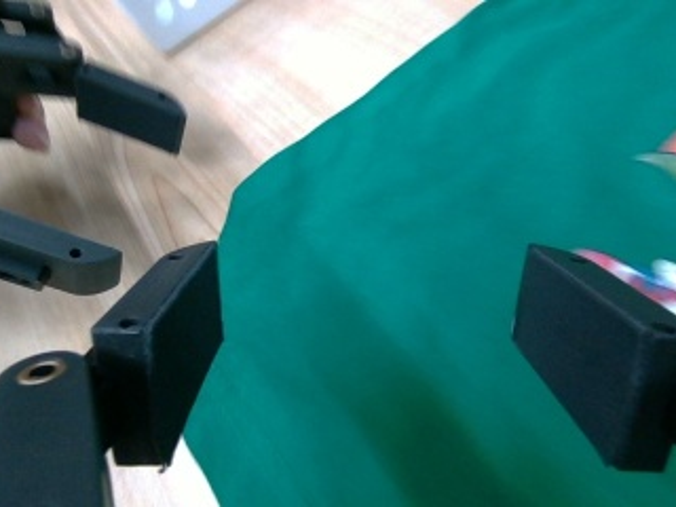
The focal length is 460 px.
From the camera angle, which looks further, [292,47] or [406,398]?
[292,47]

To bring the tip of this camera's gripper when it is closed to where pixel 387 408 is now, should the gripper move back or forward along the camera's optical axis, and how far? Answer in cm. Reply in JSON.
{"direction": "forward", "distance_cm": 2.0}

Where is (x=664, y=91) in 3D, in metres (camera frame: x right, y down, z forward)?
(0.110, -0.055, 0.158)

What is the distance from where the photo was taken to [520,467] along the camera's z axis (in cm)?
11.8

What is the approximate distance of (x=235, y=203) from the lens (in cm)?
18.5

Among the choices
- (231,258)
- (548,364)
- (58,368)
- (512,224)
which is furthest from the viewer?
(231,258)

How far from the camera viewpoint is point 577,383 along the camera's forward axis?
81mm

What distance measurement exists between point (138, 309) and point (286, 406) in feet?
0.267

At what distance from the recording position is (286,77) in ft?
0.706

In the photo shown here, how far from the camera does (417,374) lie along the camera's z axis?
135 millimetres

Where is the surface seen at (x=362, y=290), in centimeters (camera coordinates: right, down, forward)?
(0.8, 1.2, 15.3)

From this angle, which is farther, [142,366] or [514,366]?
[514,366]

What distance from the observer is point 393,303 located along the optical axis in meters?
0.148

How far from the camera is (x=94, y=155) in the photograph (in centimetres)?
22.6

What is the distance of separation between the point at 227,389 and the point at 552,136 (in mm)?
140

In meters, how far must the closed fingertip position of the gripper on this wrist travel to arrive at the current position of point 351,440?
0.049

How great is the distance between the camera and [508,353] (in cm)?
13.2

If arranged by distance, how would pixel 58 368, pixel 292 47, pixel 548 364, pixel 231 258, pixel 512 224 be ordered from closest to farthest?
pixel 58 368, pixel 548 364, pixel 512 224, pixel 231 258, pixel 292 47

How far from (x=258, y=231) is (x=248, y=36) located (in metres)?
0.124

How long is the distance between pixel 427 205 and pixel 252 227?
6.7cm

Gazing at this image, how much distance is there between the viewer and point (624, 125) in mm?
156

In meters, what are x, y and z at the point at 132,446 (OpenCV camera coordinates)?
(-0.032, 0.030, 0.069)

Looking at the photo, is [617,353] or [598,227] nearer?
[617,353]

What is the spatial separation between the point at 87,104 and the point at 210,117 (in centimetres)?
6.0

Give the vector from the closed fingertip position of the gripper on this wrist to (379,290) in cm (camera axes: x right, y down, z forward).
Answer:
(0.9, 0.4, 3.9)

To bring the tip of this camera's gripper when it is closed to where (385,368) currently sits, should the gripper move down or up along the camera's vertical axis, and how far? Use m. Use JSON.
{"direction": "down", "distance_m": 0.026}

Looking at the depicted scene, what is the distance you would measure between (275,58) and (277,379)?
0.158 metres
